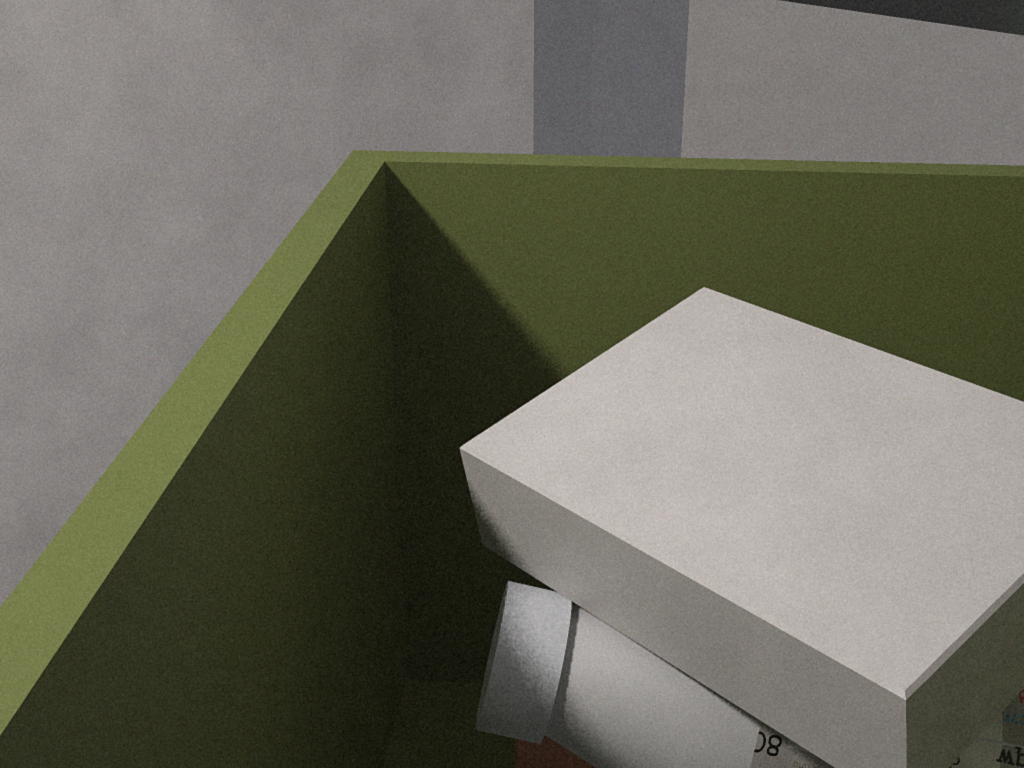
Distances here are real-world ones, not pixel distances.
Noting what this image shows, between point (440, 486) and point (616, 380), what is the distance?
0.12 metres

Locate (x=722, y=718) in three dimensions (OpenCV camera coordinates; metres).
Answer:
(0.039, 0.062, 0.244)

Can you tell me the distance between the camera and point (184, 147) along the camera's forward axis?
0.71 meters

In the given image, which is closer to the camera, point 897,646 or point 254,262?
point 897,646

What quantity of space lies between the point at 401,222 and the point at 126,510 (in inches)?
7.14

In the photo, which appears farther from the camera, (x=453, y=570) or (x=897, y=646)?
(x=453, y=570)

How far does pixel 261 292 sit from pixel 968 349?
0.20m

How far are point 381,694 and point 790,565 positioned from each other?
180 mm

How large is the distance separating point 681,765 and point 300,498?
0.09 metres

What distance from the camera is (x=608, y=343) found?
1.182 ft

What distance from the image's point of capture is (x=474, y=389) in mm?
370

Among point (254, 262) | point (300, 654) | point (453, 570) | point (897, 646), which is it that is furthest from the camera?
point (254, 262)

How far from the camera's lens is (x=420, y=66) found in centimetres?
80.2

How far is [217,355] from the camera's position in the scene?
0.23 meters

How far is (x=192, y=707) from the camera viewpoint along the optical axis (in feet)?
0.67

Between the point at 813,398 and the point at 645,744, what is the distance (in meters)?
0.07

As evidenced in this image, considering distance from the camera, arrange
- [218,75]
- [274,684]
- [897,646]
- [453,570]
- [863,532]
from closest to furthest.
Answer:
[897,646] < [863,532] < [274,684] < [453,570] < [218,75]

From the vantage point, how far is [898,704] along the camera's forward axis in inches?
7.72

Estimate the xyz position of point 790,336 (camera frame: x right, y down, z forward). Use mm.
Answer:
(59, -10, 278)

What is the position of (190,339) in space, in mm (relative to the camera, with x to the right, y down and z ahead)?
(-184, -25, 752)

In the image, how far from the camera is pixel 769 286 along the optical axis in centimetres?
34.9

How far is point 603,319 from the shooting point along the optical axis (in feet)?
1.17

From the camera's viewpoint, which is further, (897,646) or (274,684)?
(274,684)
